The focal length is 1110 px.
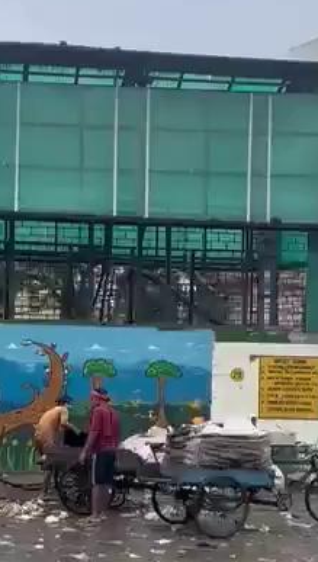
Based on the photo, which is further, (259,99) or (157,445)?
(259,99)

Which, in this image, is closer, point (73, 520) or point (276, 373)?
point (73, 520)

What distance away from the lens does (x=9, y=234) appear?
26298mm

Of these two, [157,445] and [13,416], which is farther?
[13,416]

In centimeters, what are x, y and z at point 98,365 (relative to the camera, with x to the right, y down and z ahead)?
(-120, 166, 2175)

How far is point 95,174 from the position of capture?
76.6ft

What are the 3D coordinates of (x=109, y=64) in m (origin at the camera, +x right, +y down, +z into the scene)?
(-1.08, -4.63, 24.34)

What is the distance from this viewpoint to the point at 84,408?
2145cm

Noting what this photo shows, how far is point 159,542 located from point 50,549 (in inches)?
54.3

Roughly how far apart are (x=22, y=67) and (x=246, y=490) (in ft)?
47.5

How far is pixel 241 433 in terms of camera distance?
13.3 metres

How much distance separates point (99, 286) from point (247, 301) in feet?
16.5

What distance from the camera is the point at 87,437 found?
582 inches

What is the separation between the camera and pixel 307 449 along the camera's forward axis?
18.9 metres

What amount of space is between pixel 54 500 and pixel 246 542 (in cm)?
408

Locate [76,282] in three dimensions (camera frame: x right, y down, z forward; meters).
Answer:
(-2.49, 0.04, 33.28)

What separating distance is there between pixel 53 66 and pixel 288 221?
6145 millimetres

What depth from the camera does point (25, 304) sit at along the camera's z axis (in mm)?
33748

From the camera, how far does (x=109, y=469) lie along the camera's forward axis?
14401 mm

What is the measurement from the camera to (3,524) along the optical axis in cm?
1391

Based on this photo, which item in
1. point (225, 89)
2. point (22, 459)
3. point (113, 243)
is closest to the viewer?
point (22, 459)

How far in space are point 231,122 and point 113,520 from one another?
11815mm

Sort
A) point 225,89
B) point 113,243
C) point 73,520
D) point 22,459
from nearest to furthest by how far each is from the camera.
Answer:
point 73,520 → point 22,459 → point 225,89 → point 113,243
